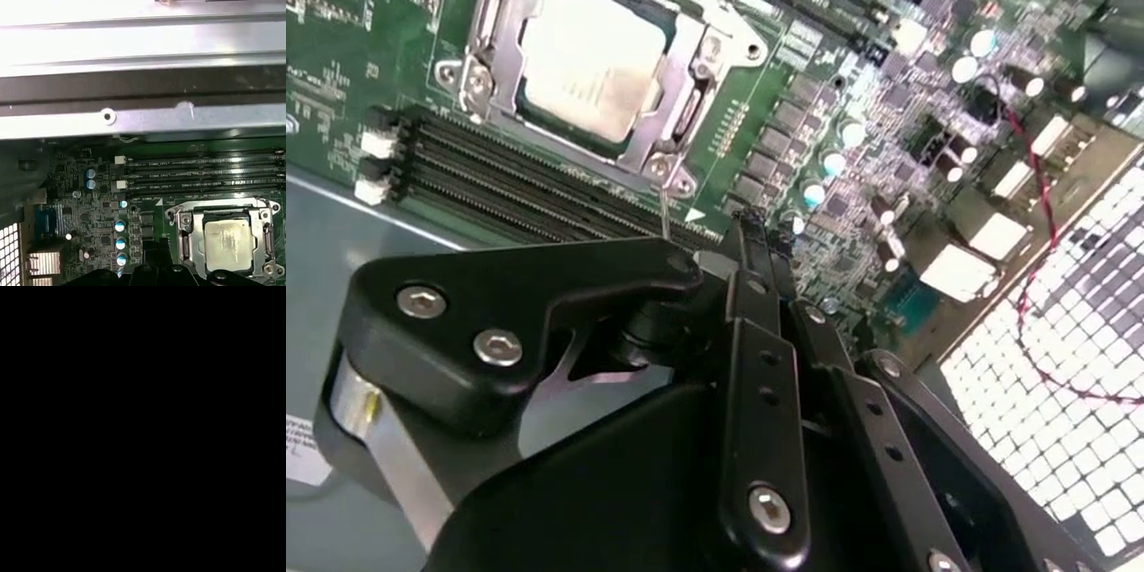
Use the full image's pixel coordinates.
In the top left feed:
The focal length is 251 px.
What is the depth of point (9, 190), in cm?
13.0
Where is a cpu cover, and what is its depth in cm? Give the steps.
Location: (190, 234)
Edges: (178, 245), (273, 239)
Size in pixels = sqrt((273 - 178)^2 + (245 - 239)^2) = 95 px
True size ≈ 8.3 cm
Distance = focal length * true size / size in pixels = 251 * 8.3 / 95 = 21.9 cm
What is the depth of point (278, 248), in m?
0.220
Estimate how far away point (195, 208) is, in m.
0.218
